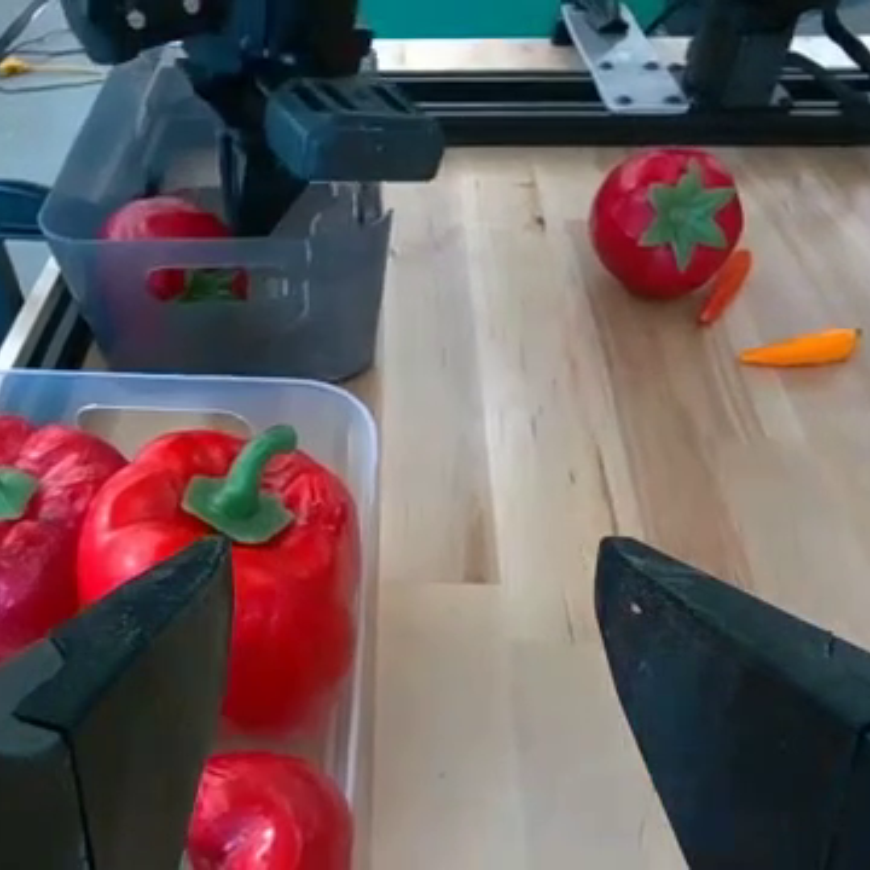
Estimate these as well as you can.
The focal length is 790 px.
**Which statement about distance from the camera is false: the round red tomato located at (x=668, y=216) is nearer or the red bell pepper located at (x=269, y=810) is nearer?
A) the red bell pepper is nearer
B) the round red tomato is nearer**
B)

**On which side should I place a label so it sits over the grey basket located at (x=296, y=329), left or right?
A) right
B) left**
B)

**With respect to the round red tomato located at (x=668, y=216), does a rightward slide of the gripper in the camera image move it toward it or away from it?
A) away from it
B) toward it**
B)

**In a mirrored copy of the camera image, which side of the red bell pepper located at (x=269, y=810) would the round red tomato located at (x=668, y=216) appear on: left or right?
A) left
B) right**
A)

